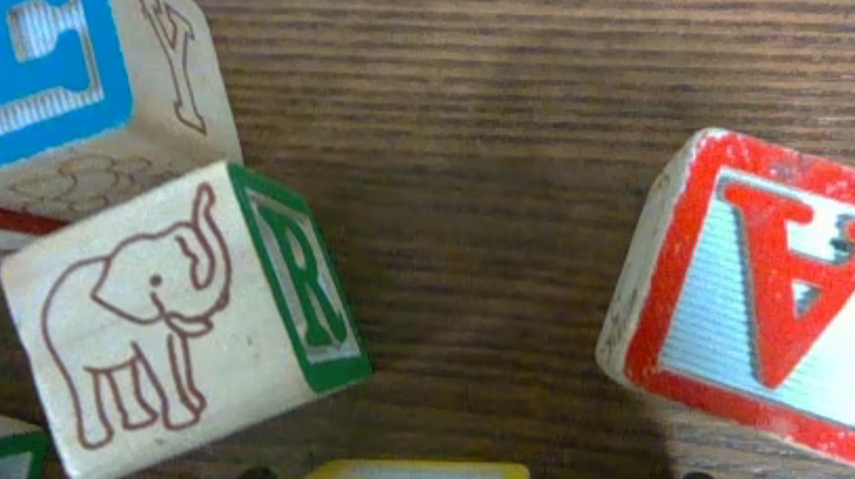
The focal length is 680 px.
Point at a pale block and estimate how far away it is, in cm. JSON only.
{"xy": [179, 307], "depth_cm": 8.3}
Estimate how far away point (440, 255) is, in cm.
11.4
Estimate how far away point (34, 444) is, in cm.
11.0
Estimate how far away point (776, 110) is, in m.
0.111
